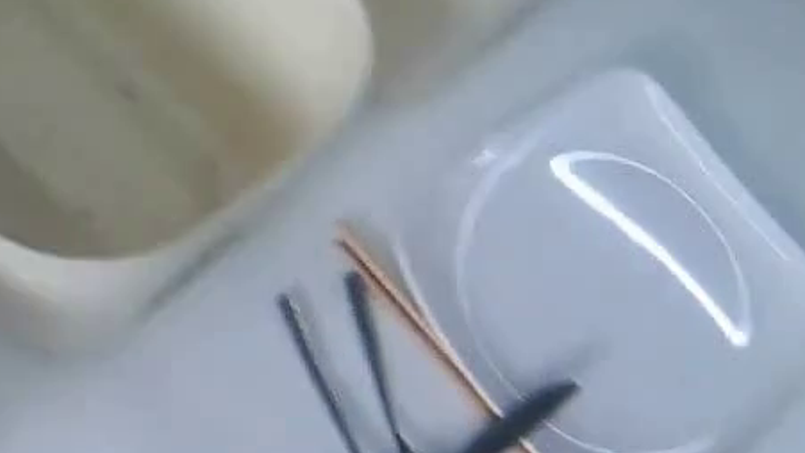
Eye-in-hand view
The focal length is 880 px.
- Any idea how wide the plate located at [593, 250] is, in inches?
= 9.0
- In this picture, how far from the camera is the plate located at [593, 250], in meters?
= 0.518
